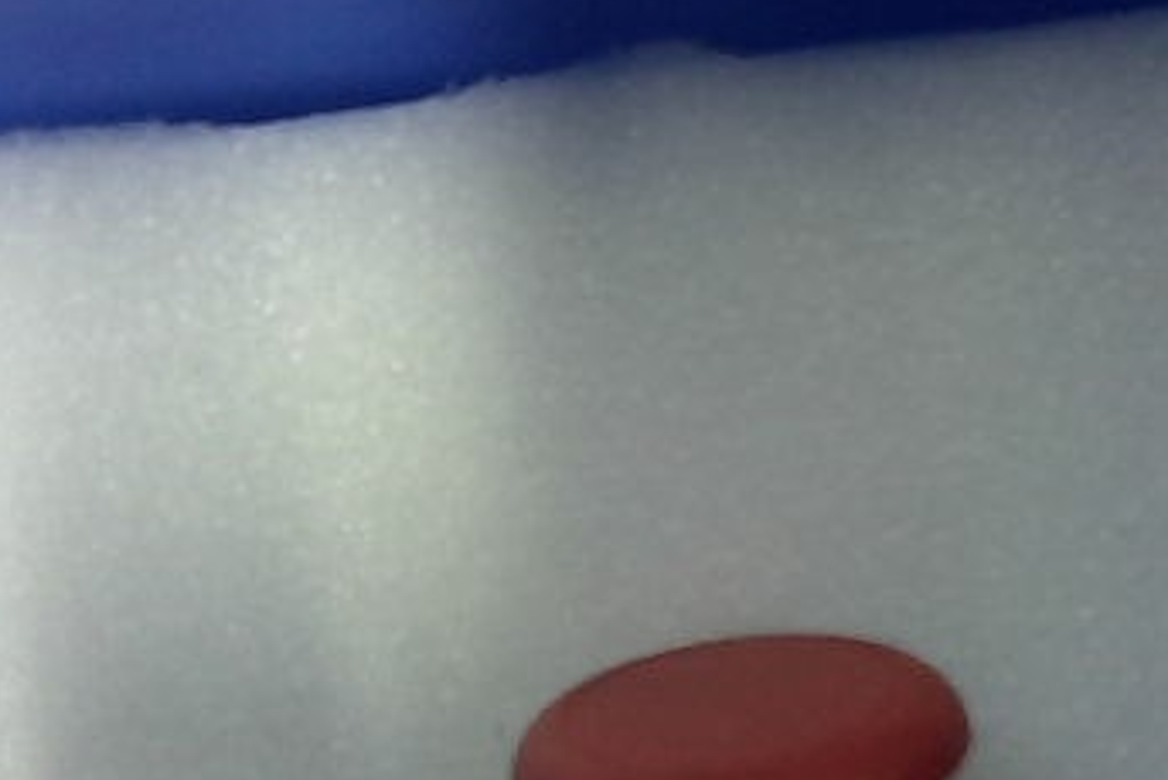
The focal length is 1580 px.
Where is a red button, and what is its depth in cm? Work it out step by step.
Position in the image: (747, 764)
Opposite edges: (515, 766), (958, 766)
Span in the image = 958 - 515 = 443 px
Actual span ~ 3.6 cm
Depth = focal length * actual span / span in the image = 1580 * 3.6 / 443 = 12.8 cm
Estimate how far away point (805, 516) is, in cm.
15.3
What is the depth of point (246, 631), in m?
0.154
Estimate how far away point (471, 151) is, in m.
0.150
